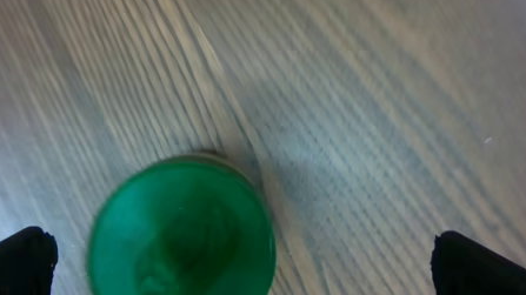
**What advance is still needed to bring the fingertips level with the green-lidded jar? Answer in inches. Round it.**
1 in.

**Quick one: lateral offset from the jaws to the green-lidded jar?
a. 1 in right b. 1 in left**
b

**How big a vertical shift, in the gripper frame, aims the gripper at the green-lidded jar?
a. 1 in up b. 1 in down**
b

